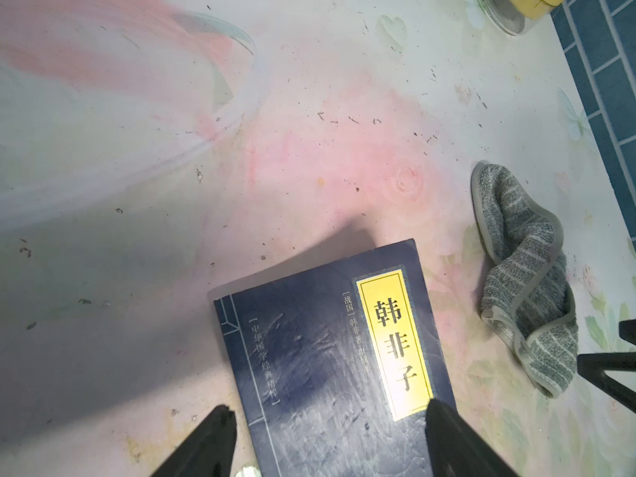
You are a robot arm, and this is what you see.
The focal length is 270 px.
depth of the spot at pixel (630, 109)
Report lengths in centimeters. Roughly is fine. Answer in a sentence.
Along the camera's viewing axis, the spot at pixel (630, 109) is 43 cm out.
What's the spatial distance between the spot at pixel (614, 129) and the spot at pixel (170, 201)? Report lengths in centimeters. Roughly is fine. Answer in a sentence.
The direct distance between the spot at pixel (614, 129) and the spot at pixel (170, 201) works out to 68 cm.
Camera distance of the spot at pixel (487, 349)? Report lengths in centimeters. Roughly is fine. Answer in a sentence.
The z-distance from the camera to the spot at pixel (487, 349) is 23 cm.
